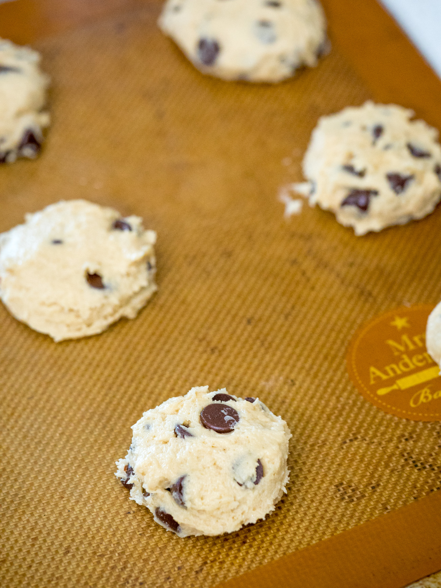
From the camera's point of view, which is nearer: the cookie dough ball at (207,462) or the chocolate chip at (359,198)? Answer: the cookie dough ball
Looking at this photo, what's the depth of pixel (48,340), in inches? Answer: 11.1 inches
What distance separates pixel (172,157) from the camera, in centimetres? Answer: 32.1 centimetres
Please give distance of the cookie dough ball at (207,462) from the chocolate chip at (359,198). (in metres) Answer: 0.106 metres
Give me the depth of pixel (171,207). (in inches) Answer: 12.2 inches
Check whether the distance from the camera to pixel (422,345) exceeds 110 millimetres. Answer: yes
